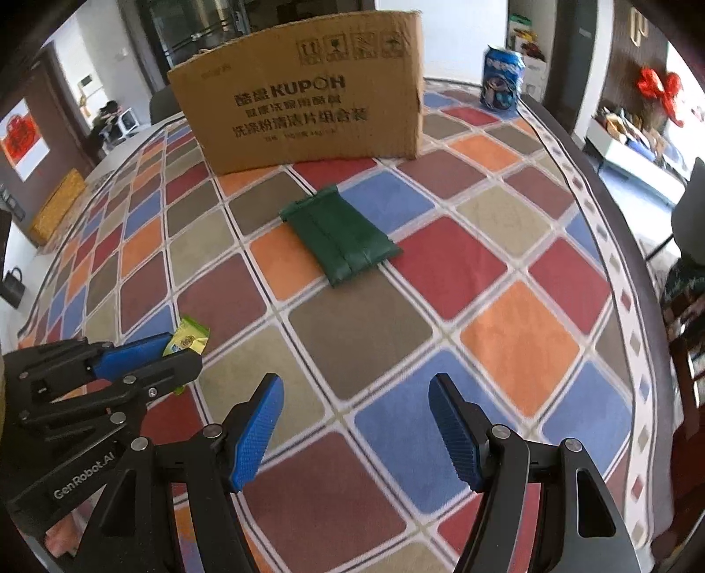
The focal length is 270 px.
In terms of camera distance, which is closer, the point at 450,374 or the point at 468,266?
the point at 450,374

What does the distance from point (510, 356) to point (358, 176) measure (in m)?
0.19

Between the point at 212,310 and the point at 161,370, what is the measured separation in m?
0.08

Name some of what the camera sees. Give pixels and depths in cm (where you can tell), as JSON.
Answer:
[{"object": "blue drink can", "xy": [502, 79]}, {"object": "checked tablecloth", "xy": [520, 340], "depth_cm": 14.3}, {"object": "packet", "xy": [187, 337], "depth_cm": 13.2}]

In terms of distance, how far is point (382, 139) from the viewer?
0.714ft

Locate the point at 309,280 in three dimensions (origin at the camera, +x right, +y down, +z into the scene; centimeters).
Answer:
(-3.1, -1.5, 17.9)

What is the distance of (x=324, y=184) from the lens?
228mm

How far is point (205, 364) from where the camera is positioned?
0.518 feet

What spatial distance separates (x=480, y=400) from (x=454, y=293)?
6.8 centimetres

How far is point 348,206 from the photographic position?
0.639 feet

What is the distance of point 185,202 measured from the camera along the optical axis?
10.05 inches

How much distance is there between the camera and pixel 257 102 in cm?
18.3

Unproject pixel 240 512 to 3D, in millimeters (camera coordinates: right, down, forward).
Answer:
(-66, 118, 110)

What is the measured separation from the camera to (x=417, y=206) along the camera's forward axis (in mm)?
202

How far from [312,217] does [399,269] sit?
75 millimetres

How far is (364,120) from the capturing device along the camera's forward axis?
0.20 meters

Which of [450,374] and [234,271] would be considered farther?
[234,271]

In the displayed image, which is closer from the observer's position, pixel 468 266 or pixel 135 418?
pixel 135 418
